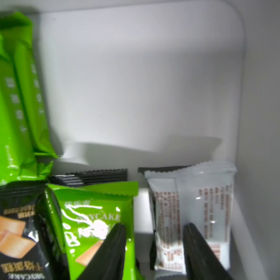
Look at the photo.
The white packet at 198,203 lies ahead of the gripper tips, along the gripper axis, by 0.3 inches.
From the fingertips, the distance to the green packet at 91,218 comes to 1.6 inches.
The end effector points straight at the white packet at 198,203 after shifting 0.9 inches right and 0.5 inches up.
